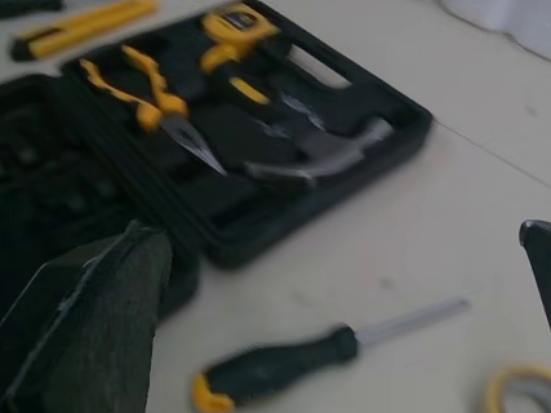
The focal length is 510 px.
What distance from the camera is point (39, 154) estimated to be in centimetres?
34.6

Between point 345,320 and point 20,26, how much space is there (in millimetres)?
418

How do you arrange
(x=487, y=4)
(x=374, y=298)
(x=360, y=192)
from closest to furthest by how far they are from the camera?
(x=374, y=298) < (x=360, y=192) < (x=487, y=4)

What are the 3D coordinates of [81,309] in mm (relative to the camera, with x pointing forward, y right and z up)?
(66, -24, -13)

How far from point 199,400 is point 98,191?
149mm

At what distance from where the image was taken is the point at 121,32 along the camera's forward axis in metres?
0.480

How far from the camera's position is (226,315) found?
0.926 ft

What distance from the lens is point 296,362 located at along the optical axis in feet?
0.804

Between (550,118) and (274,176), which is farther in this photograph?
(550,118)

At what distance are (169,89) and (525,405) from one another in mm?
305

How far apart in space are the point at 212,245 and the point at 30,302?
217mm

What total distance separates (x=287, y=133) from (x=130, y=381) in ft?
0.905

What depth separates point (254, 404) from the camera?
25.0cm

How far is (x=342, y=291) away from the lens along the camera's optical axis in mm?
291

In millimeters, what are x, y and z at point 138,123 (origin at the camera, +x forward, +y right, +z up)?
(357, -95, 58)

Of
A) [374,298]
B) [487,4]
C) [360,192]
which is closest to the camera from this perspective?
[374,298]

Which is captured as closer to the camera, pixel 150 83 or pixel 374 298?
pixel 374 298

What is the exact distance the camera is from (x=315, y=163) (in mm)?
323

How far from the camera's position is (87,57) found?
0.401 metres

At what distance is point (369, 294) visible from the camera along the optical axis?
0.288 meters

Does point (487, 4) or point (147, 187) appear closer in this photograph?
point (147, 187)

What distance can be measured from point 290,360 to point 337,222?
0.107 metres

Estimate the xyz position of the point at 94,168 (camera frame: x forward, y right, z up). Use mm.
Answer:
(330, -114, 24)
